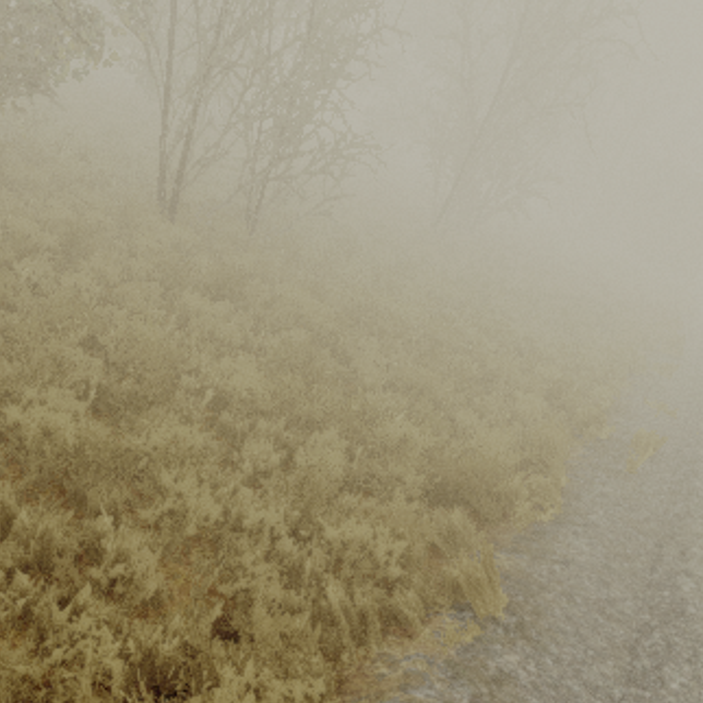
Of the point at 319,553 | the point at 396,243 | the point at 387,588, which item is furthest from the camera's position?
the point at 396,243

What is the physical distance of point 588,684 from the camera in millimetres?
4460

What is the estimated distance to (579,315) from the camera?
59.5 ft

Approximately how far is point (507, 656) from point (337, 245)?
39.2 feet

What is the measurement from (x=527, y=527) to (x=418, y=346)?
16.6 ft

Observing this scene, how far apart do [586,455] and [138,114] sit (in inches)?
861

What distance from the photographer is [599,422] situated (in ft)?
33.0

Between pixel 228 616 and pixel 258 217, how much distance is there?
36.8ft

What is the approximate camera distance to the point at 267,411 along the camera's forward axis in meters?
6.94

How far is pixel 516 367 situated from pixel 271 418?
542cm

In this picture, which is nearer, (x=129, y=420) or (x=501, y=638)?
(x=501, y=638)

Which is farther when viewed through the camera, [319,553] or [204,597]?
[319,553]

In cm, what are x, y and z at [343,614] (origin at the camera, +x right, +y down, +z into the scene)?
(-6, 176, 451)

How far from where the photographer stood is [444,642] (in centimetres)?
448

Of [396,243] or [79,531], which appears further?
[396,243]

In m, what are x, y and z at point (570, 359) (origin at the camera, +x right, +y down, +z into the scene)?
(3.82, 0.23, 13.20)

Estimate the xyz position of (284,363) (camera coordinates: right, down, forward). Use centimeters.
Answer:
(-82, 17, 820)

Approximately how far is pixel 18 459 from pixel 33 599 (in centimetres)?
144

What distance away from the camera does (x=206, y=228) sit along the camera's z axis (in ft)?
41.5

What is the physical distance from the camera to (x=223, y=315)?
9232 millimetres

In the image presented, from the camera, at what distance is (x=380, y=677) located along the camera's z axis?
13.6ft

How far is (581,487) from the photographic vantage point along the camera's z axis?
7844 millimetres

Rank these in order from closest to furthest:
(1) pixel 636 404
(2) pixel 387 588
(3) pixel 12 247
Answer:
(2) pixel 387 588, (3) pixel 12 247, (1) pixel 636 404
